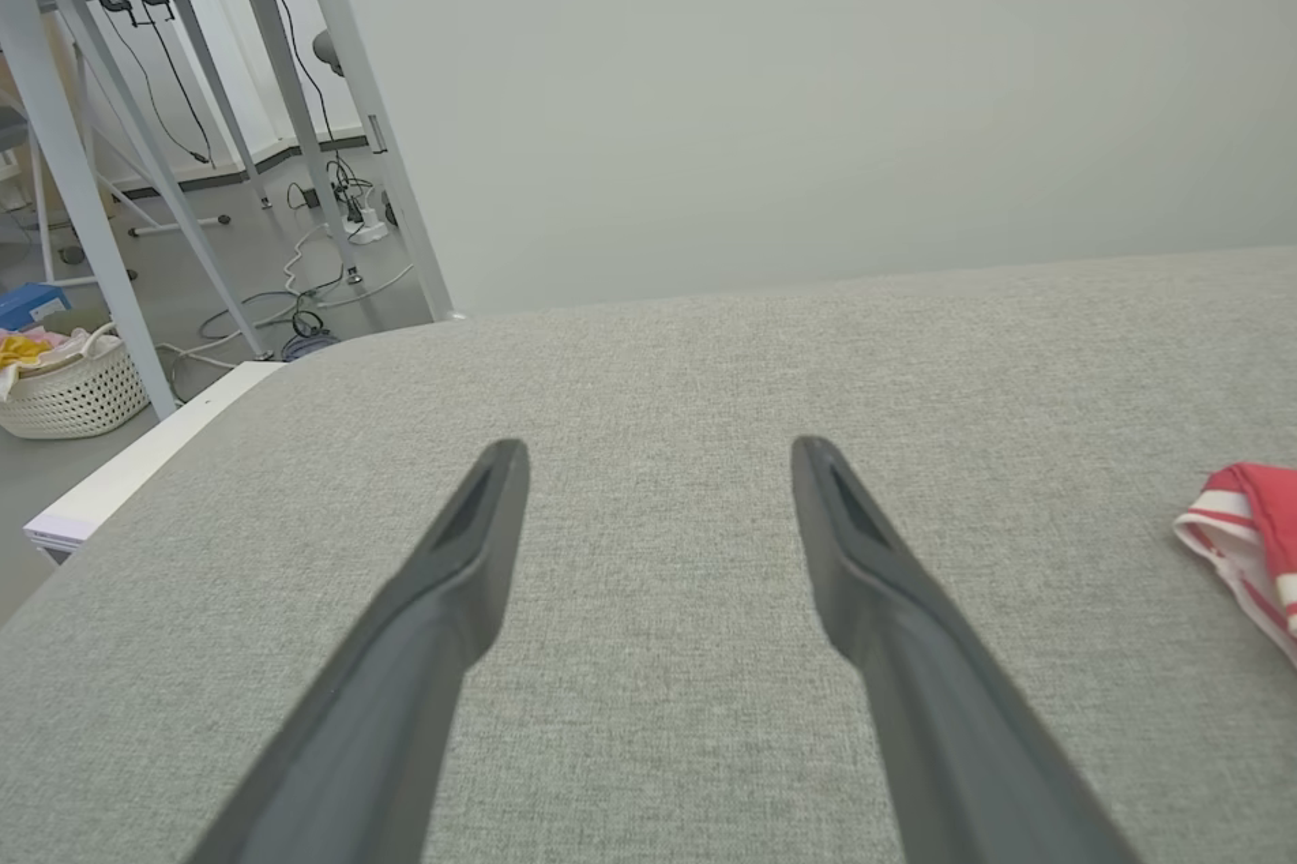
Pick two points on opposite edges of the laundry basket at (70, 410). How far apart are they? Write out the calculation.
Physical size: about 13.1 cm
Edge pixels: (48, 369), (84, 436)
Size in the image = sqrt((84 - 48)^2 + (436 - 369)^2) = 76 px
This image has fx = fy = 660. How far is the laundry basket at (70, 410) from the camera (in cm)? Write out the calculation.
Depth = focal length * physical size / size in the image = 660 * 13.1 / 76 = 113.8 cm
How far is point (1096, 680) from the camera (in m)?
0.18
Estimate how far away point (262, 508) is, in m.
0.32
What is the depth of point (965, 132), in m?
0.56
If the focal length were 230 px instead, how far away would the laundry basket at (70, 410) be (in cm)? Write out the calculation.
Depth = focal length * physical size / size in the image = 230 * 13.1 / 76 = 39.6 cm
